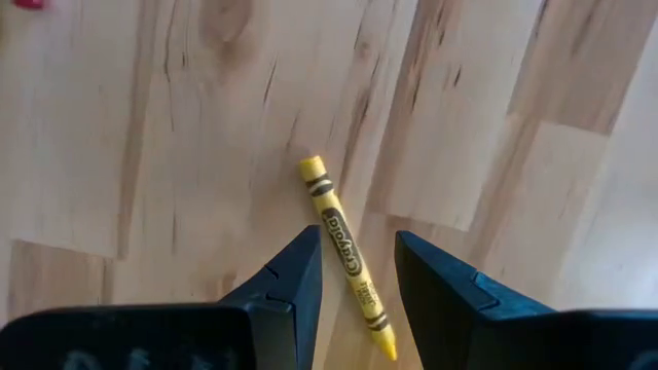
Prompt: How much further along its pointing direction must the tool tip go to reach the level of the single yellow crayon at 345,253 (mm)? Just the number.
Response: 19

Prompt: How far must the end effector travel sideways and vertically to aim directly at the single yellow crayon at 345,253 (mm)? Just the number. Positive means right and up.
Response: -6, -16

